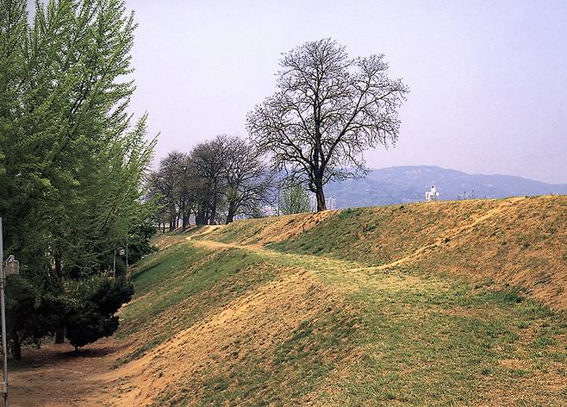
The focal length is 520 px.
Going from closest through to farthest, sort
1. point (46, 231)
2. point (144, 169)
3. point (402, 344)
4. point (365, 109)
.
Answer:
point (402, 344) → point (46, 231) → point (144, 169) → point (365, 109)

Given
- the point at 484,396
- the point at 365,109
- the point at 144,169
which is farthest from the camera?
the point at 365,109

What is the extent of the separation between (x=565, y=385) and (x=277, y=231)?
101 ft

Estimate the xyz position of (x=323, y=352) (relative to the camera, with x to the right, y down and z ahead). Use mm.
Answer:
(973, 3609, 12742)

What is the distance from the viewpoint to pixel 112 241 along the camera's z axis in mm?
24734

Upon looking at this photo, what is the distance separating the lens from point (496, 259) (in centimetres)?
1627

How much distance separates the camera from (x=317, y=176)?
39.2m

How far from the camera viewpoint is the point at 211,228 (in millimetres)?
71188

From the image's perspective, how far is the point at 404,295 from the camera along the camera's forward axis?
1515cm

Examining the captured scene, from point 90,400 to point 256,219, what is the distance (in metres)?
34.1

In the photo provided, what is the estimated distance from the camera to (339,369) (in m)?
11.2

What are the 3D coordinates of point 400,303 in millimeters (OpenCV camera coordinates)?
(3175, 2707, 14273)

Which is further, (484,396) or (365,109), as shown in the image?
(365,109)

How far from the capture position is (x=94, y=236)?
18.9 meters

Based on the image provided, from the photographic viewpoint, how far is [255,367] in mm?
14242

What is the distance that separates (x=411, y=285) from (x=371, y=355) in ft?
19.0

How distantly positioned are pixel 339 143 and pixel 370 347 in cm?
2830

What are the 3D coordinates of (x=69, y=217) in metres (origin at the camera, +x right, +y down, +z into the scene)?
(-5.84, 0.39, 14.32)

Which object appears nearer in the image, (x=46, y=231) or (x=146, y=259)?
(x=46, y=231)

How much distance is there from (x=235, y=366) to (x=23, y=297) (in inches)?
287

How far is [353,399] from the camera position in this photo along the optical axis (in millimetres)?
9375

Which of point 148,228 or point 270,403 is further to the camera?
point 148,228

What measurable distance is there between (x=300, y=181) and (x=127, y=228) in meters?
16.0
